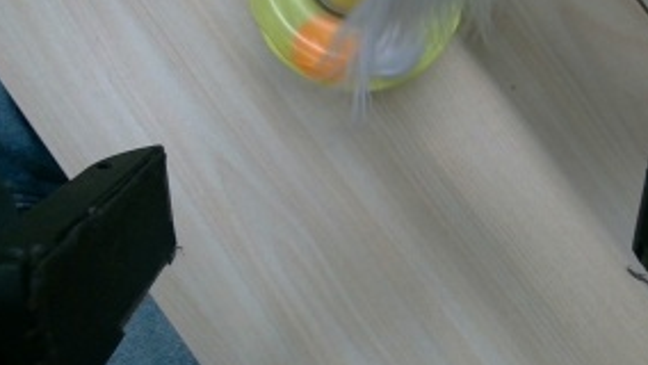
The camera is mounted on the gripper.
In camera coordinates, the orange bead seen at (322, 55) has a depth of 0.188 metres.
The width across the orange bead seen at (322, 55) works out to 0.024 metres.
